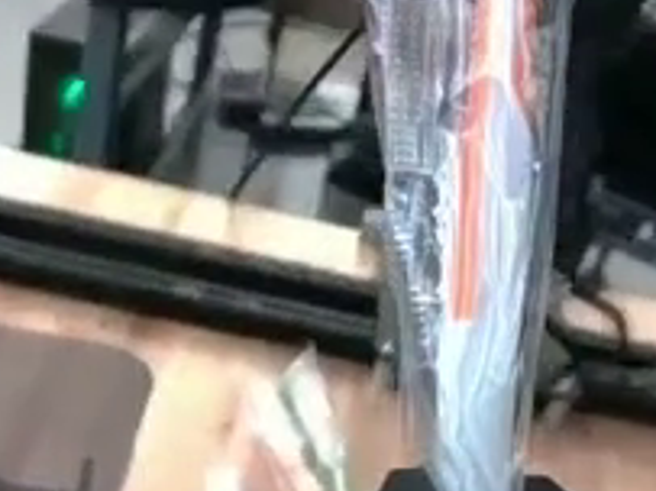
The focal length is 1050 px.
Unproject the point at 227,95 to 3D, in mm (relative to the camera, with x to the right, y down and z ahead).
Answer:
(-265, -395, 2882)

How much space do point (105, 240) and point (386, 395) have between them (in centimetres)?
21.0

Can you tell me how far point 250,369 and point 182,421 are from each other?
0.070 m

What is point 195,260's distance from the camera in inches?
27.02

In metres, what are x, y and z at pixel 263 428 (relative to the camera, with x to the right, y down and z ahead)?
(-0.035, 0.100, 0.566)

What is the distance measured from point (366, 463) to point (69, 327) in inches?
7.58

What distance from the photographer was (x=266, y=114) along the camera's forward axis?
2895 millimetres

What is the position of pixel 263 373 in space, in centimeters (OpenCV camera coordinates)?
(-3.7, 7.5, 61.3)

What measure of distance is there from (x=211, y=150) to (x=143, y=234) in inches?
82.51

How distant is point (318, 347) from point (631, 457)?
0.202 meters

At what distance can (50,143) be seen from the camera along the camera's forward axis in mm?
2312

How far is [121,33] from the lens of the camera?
1730 mm

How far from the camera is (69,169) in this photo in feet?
2.616

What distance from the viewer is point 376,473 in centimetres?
55.1

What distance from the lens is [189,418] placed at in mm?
559

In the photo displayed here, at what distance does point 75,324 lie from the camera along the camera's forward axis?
618 millimetres

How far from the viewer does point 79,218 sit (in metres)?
0.701
